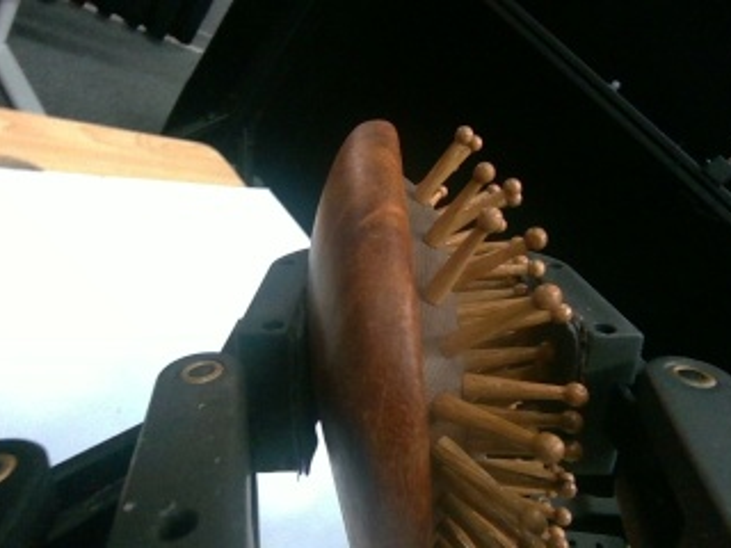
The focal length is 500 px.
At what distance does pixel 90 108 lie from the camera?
1.54 meters

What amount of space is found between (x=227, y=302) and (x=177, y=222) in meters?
0.09

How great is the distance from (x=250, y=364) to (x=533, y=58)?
1151 mm

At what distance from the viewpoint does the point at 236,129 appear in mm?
1394

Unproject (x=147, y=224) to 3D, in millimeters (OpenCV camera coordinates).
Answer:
(-171, -39, 390)

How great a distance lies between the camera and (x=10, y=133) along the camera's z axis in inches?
15.43

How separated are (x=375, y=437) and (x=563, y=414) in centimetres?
3.3

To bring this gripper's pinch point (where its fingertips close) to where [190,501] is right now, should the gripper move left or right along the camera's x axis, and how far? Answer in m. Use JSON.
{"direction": "left", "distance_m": 0.029}

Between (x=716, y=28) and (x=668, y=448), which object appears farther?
(x=716, y=28)

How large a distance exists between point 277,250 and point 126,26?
2.15 m

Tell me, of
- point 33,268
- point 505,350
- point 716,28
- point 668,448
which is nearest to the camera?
point 668,448

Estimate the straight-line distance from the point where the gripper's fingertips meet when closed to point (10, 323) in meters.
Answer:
0.25

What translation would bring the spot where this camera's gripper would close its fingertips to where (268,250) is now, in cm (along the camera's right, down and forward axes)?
(-10.3, -3.0, 36.0)

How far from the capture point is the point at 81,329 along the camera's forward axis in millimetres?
288

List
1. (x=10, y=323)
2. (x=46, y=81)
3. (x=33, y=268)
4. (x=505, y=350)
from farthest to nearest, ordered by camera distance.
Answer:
(x=46, y=81)
(x=33, y=268)
(x=10, y=323)
(x=505, y=350)

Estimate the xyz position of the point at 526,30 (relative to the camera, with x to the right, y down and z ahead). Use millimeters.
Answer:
(342, -516, 1044)

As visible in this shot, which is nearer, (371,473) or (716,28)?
(371,473)

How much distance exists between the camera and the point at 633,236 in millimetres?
995

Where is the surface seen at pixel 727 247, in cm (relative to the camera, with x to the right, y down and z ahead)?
(67.9, -4.9, 91.6)

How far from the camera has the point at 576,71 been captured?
1011mm

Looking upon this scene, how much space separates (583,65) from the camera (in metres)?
1.00

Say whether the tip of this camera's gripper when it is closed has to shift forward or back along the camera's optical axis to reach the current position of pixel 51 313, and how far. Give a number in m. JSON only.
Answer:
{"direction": "forward", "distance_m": 0.171}

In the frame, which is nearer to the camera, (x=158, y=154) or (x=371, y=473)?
(x=371, y=473)

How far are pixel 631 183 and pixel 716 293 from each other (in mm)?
263

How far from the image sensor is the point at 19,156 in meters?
0.38

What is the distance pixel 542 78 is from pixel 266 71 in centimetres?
69.9

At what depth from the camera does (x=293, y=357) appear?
0.08 m
